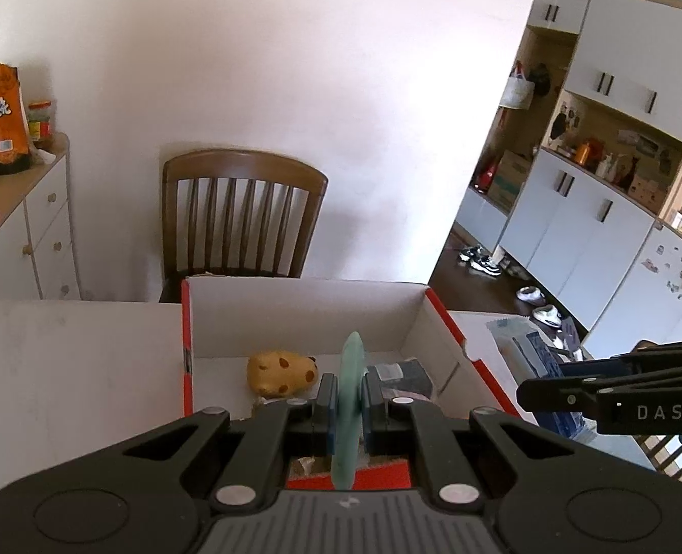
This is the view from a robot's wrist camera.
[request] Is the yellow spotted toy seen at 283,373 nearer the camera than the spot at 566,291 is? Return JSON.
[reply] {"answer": true}
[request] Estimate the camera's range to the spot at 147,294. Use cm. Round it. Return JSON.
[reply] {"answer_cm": 115}
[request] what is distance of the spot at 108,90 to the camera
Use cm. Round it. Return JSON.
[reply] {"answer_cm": 76}
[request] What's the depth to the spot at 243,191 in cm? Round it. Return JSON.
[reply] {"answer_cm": 106}
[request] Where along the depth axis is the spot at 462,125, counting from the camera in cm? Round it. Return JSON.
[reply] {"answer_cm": 115}
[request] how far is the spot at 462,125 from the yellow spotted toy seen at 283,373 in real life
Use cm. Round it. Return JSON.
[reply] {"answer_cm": 109}
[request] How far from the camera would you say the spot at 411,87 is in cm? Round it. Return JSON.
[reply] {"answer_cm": 103}
